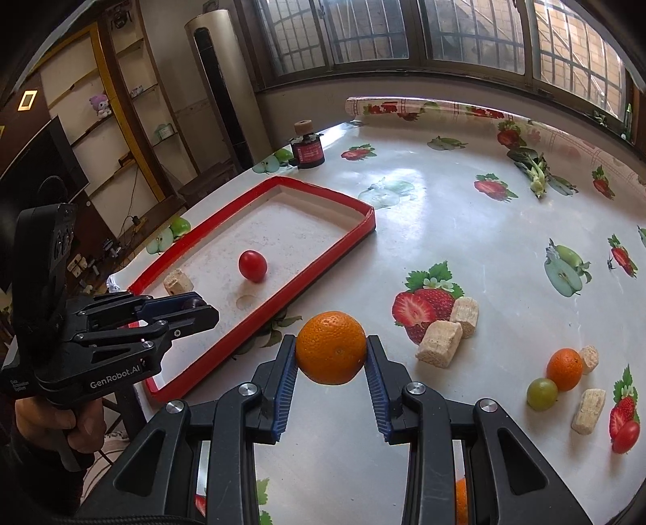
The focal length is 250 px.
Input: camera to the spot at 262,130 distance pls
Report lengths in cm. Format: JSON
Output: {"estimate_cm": 175.4}
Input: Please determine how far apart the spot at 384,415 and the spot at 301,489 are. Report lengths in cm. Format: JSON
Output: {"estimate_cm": 12.7}
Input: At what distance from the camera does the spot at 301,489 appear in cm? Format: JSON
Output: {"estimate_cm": 12.9}
